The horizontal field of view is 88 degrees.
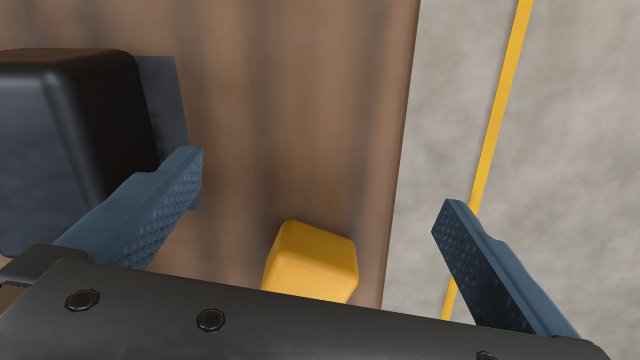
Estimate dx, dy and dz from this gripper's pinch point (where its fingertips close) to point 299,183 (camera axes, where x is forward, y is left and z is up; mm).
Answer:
(48, 14, 4)

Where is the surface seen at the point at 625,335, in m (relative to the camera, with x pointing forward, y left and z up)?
(1.497, -1.383, -0.704)

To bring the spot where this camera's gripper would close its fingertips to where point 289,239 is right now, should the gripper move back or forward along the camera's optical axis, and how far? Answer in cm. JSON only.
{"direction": "forward", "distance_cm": 3.6}

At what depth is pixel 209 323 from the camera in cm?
5.5

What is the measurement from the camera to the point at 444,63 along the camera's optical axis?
975 mm

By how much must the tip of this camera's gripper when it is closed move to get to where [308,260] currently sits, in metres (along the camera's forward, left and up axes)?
(0.027, 0.008, -0.038)

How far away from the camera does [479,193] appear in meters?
1.16

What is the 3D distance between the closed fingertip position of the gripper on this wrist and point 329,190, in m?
0.05

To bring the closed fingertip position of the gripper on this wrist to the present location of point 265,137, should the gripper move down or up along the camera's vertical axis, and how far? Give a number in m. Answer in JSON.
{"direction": "up", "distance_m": 0.030}

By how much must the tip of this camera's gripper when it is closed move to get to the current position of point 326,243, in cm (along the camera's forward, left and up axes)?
(4.6, -0.2, -3.2)

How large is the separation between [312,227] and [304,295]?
41 millimetres

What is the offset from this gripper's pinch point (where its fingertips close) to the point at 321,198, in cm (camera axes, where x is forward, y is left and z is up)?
(5.2, 0.1, -0.6)

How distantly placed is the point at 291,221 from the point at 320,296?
0.155 feet

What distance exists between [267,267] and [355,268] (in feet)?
0.17

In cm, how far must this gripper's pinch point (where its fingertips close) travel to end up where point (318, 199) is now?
5.3

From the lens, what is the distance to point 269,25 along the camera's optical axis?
6.34 inches

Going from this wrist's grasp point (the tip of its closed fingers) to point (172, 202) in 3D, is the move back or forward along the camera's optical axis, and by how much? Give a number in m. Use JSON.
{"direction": "back", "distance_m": 0.036}

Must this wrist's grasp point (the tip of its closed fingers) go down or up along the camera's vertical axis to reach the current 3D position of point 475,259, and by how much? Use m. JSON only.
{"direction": "down", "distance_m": 0.023}

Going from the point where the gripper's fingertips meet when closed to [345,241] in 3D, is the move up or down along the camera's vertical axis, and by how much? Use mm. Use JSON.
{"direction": "down", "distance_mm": 33}

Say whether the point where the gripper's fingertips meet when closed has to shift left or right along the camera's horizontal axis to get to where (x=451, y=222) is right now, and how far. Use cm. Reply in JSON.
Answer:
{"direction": "right", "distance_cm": 5.5}
